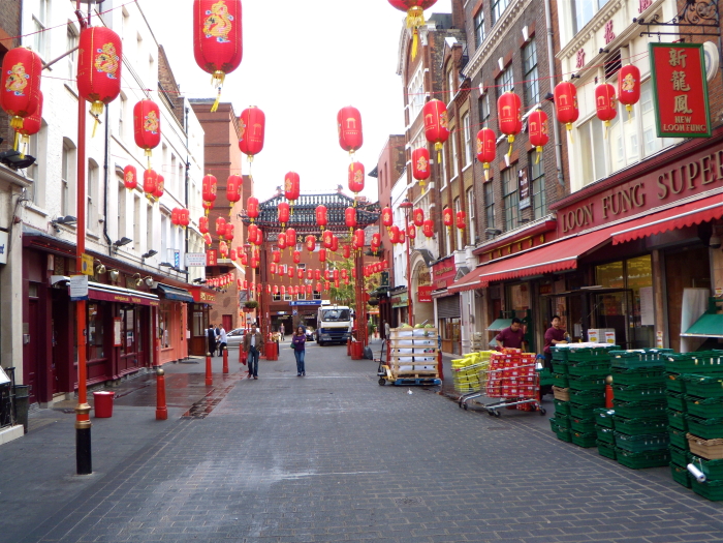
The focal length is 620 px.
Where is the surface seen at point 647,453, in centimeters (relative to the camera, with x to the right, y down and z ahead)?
(328, 209, 715)

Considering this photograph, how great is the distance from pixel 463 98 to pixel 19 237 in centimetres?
1804

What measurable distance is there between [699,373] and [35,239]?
11.9 metres

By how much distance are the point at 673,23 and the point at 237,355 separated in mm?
30125

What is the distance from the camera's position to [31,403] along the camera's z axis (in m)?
12.8

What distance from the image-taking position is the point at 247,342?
2119cm

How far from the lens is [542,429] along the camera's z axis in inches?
388

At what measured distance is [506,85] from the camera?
2066 centimetres

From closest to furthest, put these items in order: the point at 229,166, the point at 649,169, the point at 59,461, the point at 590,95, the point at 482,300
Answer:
the point at 59,461 < the point at 649,169 < the point at 590,95 < the point at 482,300 < the point at 229,166

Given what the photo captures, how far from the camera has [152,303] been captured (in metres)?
19.3

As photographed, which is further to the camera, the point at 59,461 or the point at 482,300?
the point at 482,300

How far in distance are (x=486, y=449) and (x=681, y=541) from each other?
3.75 metres

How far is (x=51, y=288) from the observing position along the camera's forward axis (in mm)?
13844

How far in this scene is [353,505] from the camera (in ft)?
19.9

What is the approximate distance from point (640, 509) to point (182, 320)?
2757cm

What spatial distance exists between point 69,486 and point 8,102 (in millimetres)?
5829

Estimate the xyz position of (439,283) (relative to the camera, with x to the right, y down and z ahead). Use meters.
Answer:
(3.52, 0.56, 28.03)

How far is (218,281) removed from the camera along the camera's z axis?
39844 millimetres

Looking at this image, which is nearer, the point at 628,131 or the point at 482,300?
the point at 628,131

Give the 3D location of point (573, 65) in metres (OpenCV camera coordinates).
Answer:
(5.45, -5.28, 15.97)

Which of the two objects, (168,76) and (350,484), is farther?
(168,76)

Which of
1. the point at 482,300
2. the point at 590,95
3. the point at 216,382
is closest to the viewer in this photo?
the point at 590,95

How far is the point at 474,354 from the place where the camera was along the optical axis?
41.3 feet
